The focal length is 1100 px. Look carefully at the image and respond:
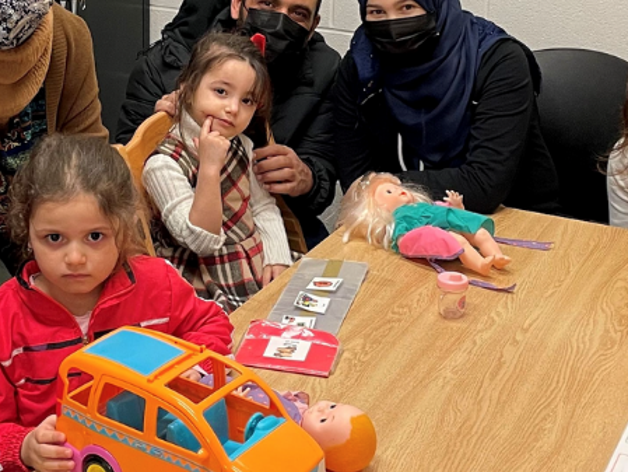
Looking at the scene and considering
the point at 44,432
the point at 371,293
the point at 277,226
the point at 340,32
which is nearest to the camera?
the point at 44,432

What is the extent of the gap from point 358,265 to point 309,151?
2.16 feet

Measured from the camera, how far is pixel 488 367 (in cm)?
184

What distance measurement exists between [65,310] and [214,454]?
0.42 meters

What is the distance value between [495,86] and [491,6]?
0.81 metres

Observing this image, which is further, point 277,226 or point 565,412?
point 277,226

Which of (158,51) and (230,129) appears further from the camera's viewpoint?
(158,51)

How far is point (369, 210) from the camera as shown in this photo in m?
2.37

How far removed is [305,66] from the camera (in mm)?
2849

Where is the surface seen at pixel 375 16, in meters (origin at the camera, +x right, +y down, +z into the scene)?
(0.14, -0.52, 2.60)

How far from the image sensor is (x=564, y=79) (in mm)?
2939

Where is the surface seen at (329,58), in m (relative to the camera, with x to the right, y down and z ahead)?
(0.04, -0.47, 2.90)

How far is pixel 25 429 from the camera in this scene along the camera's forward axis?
1.55m

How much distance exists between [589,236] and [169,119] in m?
0.94

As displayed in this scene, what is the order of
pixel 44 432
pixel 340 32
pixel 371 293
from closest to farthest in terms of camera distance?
pixel 44 432, pixel 371 293, pixel 340 32

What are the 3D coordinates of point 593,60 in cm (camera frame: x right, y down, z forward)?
(74, -47, 298)

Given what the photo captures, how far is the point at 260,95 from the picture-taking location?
2.37 metres

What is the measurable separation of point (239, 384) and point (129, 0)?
2.59 metres

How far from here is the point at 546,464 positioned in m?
1.58

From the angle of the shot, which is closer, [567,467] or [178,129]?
[567,467]

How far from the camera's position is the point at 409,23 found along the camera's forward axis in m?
2.56

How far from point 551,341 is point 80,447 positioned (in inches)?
34.8

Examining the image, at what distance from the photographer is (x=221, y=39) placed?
7.71ft
